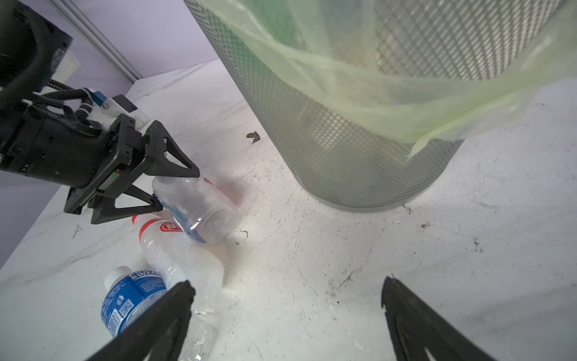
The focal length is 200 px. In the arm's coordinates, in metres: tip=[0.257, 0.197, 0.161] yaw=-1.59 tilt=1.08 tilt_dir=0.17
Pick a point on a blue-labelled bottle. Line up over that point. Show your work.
Blue-labelled bottle: pixel (131, 300)
Going straight down, the gripper lands at: (332, 307)
Gap right in the image: about -0.203 m
Gap up in the image: about 0.005 m
Image right, in the arm's axes = (cos(yaw), sin(yaw)) = (cos(-1.59), sin(-1.59)) = (-0.019, -1.000)
Image up, in the arm's axes = (-sin(yaw), cos(yaw)) = (1.000, -0.019)
Move = gap right * image right + gap up * image up = -0.203 * (-0.019, -1.000) + 0.005 * (1.000, -0.019) = (0.009, 0.203) m
Target = tip + move = (0.257, 0.197) + (0.009, 0.203) = (0.266, 0.400) m
Length of the move = sqrt(0.009^2 + 0.203^2) = 0.203 m
Lined up before moving (within 0.02 m)? 0.203 >= 0.02, so no
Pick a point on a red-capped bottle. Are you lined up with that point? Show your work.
Red-capped bottle: pixel (162, 247)
Going straight down, the gripper lands at: (332, 307)
Gap right in the image: about -0.188 m
Gap up in the image: about 0.056 m
Image right, in the arm's axes = (cos(yaw), sin(yaw)) = (cos(-1.59), sin(-1.59)) = (-0.019, -1.000)
Image up, in the arm's axes = (-sin(yaw), cos(yaw)) = (1.000, -0.019)
Move = gap right * image right + gap up * image up = -0.188 * (-0.019, -1.000) + 0.056 * (1.000, -0.019) = (0.060, 0.187) m
Target = tip + move = (0.257, 0.197) + (0.060, 0.187) = (0.317, 0.384) m
Length of the move = sqrt(0.060^2 + 0.187^2) = 0.196 m
Lined up (within 0.02 m)? 0.196 >= 0.02, so no
